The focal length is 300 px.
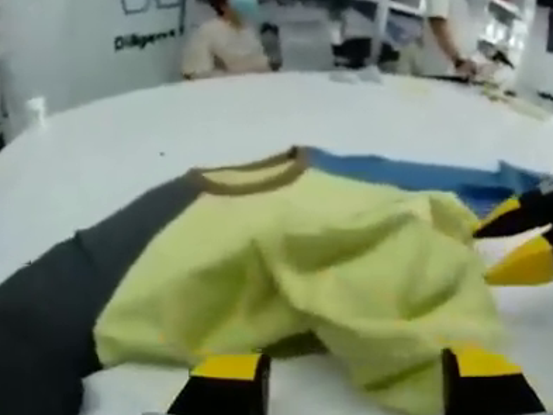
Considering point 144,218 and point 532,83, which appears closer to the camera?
point 144,218

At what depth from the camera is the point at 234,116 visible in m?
0.526

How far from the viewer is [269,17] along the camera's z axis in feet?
7.261

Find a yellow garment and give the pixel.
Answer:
[318, 276]

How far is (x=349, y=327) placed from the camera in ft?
0.417

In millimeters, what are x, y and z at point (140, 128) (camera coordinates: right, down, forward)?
(-258, -141, 498)

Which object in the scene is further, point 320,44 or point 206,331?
point 320,44

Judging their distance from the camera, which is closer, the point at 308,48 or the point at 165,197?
the point at 165,197

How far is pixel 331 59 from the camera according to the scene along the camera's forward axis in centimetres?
201.6

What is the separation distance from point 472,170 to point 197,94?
0.628m

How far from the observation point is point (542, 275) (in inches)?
4.68

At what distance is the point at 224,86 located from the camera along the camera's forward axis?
0.763 meters

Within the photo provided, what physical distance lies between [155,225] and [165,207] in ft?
0.092

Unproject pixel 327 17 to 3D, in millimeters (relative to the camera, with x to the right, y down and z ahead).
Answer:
(359, -1768, 2359)

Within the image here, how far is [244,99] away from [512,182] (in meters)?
0.550

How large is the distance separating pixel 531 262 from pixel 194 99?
0.697 metres

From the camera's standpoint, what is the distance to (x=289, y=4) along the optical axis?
7.249ft

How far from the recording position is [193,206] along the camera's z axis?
273mm
